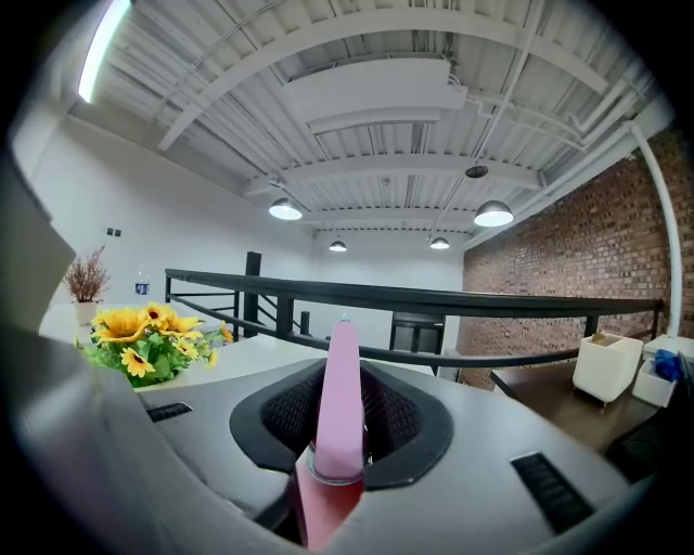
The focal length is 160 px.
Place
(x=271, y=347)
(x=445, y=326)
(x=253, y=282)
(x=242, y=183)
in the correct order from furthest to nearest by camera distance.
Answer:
(x=445, y=326) > (x=242, y=183) > (x=253, y=282) > (x=271, y=347)

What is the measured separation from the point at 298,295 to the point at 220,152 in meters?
3.331

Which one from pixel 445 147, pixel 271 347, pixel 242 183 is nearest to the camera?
pixel 271 347

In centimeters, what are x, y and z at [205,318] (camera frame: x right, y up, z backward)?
(-80.1, -23.6, -74.2)

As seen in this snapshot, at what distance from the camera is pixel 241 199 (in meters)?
3.120

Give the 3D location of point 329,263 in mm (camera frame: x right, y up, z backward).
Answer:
(-661, 450, -5880)

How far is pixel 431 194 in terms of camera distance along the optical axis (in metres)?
3.215

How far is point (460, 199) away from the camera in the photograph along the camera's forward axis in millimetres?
3173

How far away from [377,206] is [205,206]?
3925 millimetres

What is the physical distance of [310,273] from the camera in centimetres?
598.5

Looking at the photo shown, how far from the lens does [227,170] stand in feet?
8.407

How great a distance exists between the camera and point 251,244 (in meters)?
3.566

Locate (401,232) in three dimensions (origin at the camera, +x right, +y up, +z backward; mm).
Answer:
(1869, 1511, -5384)

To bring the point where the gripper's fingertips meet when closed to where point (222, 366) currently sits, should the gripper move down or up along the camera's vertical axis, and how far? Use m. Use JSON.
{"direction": "down", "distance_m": 0.178}

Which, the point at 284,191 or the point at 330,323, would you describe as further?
the point at 330,323

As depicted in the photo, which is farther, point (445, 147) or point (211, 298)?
point (211, 298)

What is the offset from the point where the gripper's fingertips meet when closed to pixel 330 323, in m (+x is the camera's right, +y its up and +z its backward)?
(-0.564, -1.517, -5.199)

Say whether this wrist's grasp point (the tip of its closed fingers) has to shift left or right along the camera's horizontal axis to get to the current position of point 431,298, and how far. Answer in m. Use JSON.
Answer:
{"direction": "right", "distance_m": 0.287}

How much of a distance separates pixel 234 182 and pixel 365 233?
4.189 meters

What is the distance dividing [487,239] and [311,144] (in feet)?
15.512

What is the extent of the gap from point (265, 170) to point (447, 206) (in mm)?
3817

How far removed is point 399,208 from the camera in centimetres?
400.0

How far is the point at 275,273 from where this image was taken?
4.435 m

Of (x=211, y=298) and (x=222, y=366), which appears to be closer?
(x=222, y=366)

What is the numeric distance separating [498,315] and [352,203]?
408.6 centimetres

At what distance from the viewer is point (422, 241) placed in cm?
522.5

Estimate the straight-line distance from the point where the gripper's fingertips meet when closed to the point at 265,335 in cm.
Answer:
67.9
